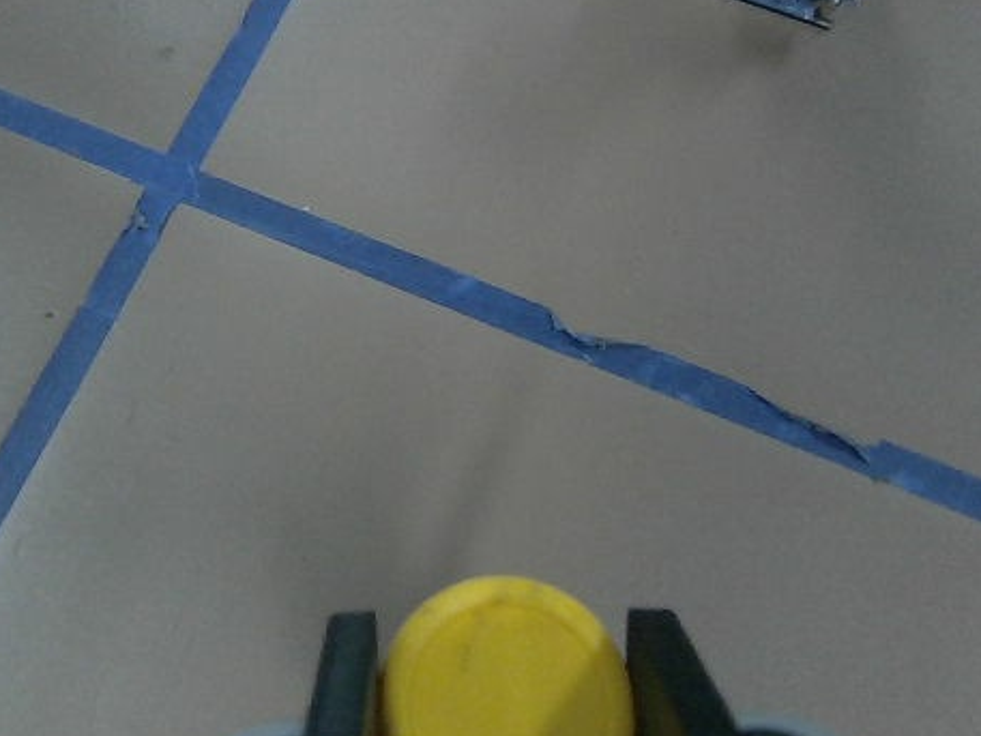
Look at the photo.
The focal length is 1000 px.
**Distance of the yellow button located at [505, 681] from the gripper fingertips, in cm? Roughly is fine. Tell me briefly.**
Right now, the yellow button located at [505, 681] is 1 cm from the gripper tips.

